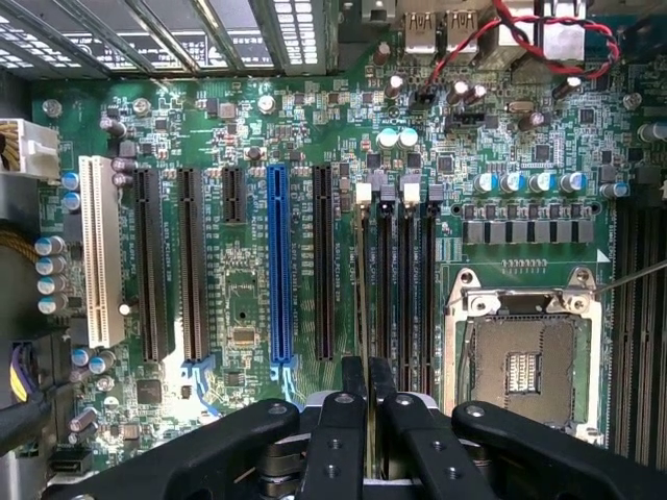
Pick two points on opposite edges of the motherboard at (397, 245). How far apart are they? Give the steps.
Real span ≈ 27.3 cm
Edges: (42, 263), (615, 235)
Span in the image = sqrt((615 - 42)^2 + (263 - 235)^2) = 574 px
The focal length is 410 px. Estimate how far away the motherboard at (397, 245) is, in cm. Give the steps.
Depth = focal length * real span / span in the image = 410 * 27.3 / 574 = 19.5 cm
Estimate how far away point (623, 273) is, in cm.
19.6
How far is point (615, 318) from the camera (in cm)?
19.9
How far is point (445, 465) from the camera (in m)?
0.08
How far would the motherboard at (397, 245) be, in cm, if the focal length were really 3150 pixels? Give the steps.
Depth = focal length * real span / span in the image = 3150 * 27.3 / 574 = 149.8 cm
